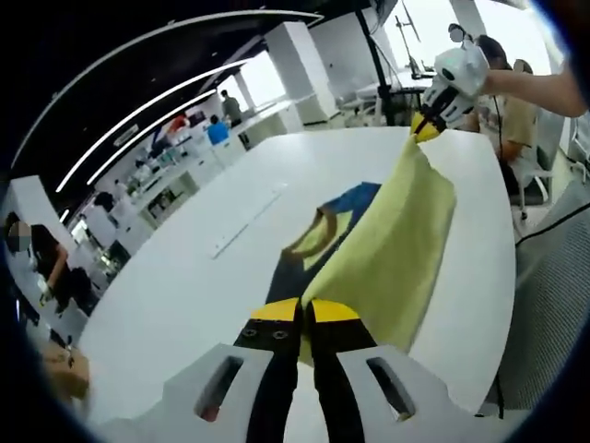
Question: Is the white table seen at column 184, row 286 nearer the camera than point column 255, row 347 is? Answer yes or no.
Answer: No

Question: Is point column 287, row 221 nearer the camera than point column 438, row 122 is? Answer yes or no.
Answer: No

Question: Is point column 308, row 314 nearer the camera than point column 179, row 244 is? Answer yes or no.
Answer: Yes

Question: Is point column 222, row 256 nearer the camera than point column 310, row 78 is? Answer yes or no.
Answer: Yes

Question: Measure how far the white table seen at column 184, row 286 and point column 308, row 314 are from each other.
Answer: ~16.7 inches

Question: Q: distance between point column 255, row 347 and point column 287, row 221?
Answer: ~15.0 inches

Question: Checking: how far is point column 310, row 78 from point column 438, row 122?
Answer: ~165.9 inches

